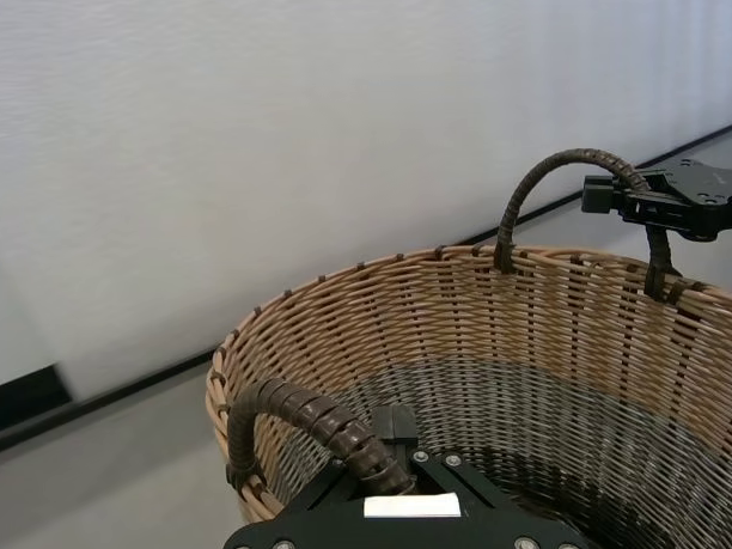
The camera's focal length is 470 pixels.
I'm trying to tell which is farther from the camera, the pale wall at 286,164 or the spot at 706,55. Tell me briefly.
Answer:
The spot at 706,55 is the more distant one.
Tell me: the spot at 256,142 or the spot at 418,12, which is nearer the camera? Tell me briefly.
Answer:
It looks like the spot at 256,142 is nearer.
The spot at 212,54 — depth? Tell me briefly.
Answer:
It's roughly 0.454 metres from the lens.
So how far is the pale wall at 286,164 from the spot at 636,18? Tell me briefly.
Answer:
About 0.757 metres apart.
Based on this photo, what's the distance between the spot at 385,141 and the spot at 641,43? Tell me briefly.
Answer:
~0.637 metres
Tell which is farther away: the spot at 385,141 or the spot at 641,43. Tell me briefly.
Answer:
It would be the spot at 641,43.
Along the viewing direction, how far away is the spot at 636,18? Tell me briefly.
Answer:
Looks like 0.858 metres.
Find the distance between the spot at 706,55 and the spot at 212,54. Tell me briefly.
Answer:
Roughly 1.124 metres in a straight line.
